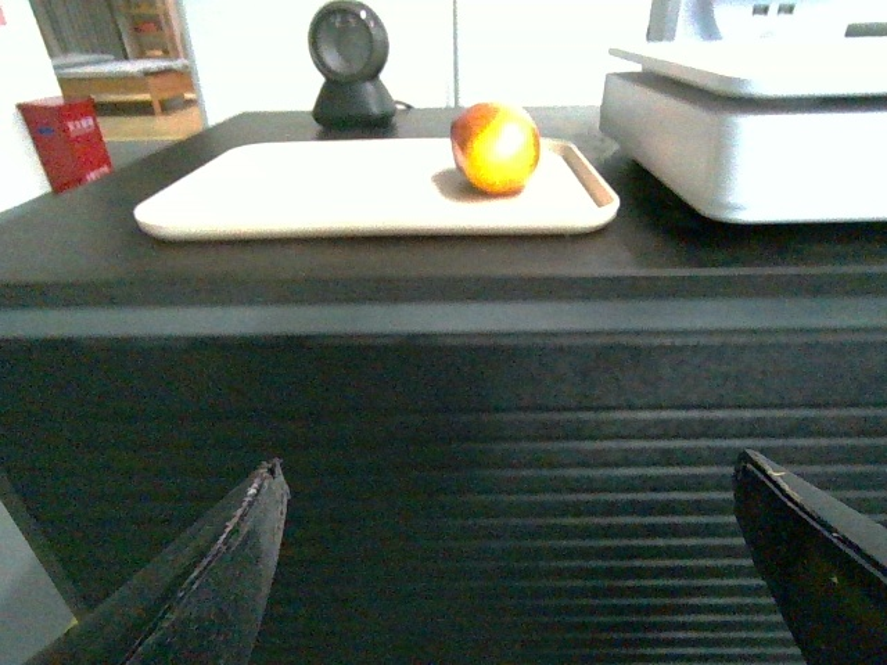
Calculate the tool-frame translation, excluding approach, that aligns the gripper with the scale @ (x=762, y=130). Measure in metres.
0.139 m right, 0.024 m up.
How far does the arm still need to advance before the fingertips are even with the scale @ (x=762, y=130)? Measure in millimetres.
205 mm.
